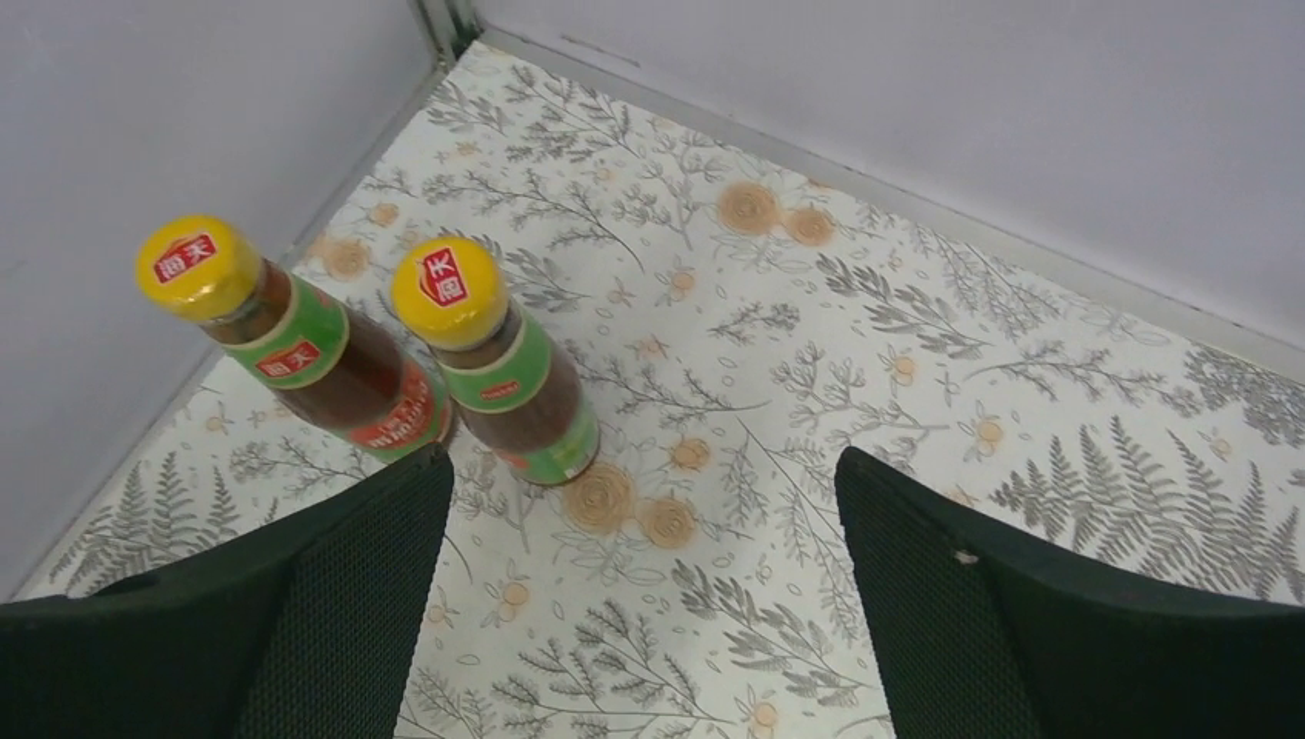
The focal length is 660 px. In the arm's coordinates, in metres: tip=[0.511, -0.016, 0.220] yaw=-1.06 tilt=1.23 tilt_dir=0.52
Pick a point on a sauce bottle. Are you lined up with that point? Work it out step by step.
Sauce bottle: pixel (333, 365)
Spot straight below the gripper: (659, 553)
Gap right in the picture ≈ -0.125 m
Gap up in the picture ≈ 0.057 m
Picture right, in the arm's axes = (cos(yaw), sin(yaw)) = (cos(-1.06), sin(-1.06)) = (0.489, -0.872)
Picture up, in the arm's axes = (-sin(yaw), cos(yaw)) = (0.872, 0.489)
Move = gap right · picture right + gap up · picture up = -0.125 · (0.489, -0.872) + 0.057 · (0.872, 0.489) = (-0.011, 0.137) m
New position = tip + move = (0.511, -0.016) + (-0.011, 0.137) = (0.500, 0.121) m
Distance to move = √((-0.011)² + 0.137²) = 0.137 m
Lined up (within 0.02 m)? 0.137 ≥ 0.02, so no
